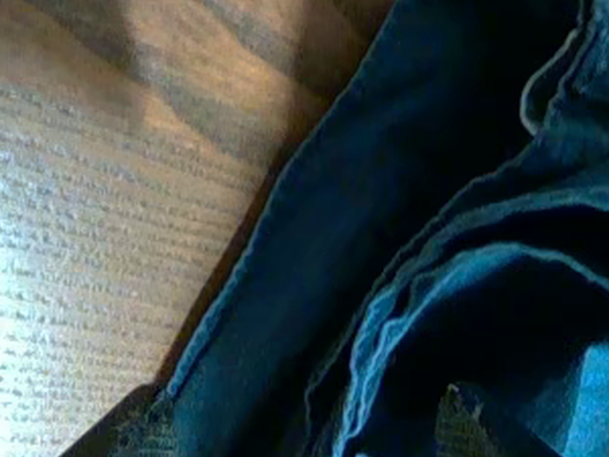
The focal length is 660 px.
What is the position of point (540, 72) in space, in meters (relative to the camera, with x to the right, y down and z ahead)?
(0.044, -0.029, 0.120)

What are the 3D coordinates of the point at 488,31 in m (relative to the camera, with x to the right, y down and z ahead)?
(0.039, -0.042, 0.138)

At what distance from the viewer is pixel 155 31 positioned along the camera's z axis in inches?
4.51

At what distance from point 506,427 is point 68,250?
8.7 cm

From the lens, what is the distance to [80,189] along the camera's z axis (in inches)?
4.84

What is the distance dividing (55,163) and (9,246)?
0.059ft

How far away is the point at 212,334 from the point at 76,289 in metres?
0.033

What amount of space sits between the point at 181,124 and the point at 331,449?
6.9 centimetres

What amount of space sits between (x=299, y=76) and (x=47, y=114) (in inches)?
1.97

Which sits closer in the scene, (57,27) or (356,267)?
(57,27)

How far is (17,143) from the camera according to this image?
0.112m

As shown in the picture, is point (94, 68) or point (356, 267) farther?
point (356, 267)

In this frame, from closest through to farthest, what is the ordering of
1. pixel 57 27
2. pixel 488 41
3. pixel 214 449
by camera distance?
pixel 57 27
pixel 488 41
pixel 214 449

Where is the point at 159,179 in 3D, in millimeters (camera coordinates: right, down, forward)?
(-29, -10, 130)

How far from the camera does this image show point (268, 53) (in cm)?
12.8

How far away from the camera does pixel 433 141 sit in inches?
5.87

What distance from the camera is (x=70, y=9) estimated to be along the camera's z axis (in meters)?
0.105

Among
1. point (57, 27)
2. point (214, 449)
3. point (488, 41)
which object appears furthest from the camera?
point (214, 449)

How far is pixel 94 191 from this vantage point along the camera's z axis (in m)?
0.125

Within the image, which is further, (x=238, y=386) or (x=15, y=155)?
(x=238, y=386)

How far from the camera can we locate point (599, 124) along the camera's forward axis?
0.129m

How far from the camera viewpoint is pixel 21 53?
105 millimetres

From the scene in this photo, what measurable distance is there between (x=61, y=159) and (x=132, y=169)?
1.4 cm
